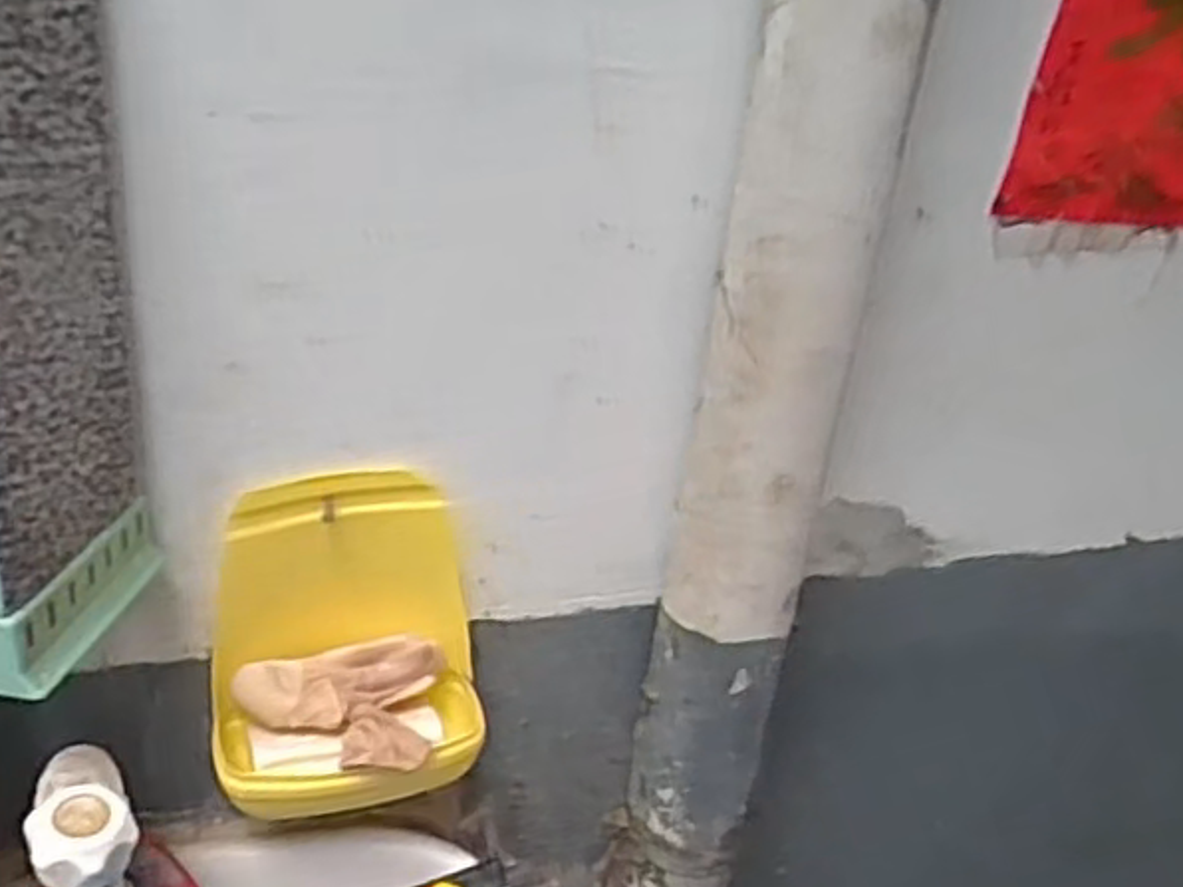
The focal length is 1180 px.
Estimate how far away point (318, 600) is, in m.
0.585
